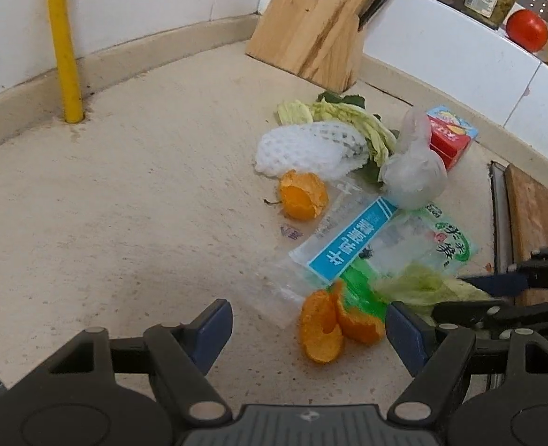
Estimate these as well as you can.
the depth at the yellow pipe at column 62, row 17?
Answer:
222 mm
the depth at the surface at column 384, row 192?
Answer:
270 mm
the depth at the cutting board at column 541, row 219?
Answer:
310 mm
the depth at the split orange peel at column 334, row 322?
Answer:
185 mm
the depth at the tomato at column 527, row 31?
Answer:
353 mm
the depth at the beige counter at column 118, row 200?
Answer:
233 mm
